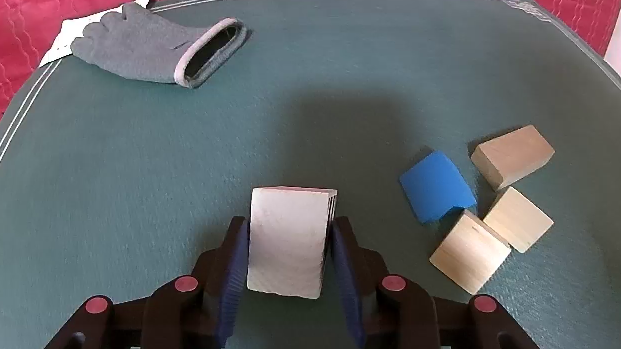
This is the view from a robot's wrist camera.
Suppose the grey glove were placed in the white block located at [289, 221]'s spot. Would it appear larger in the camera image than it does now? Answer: yes
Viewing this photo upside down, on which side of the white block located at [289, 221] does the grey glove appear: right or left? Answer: right
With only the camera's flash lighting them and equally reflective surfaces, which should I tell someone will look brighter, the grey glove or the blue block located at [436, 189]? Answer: the blue block
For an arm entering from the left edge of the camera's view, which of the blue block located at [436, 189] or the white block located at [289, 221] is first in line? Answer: the white block
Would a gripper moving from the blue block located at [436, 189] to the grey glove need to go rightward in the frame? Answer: no
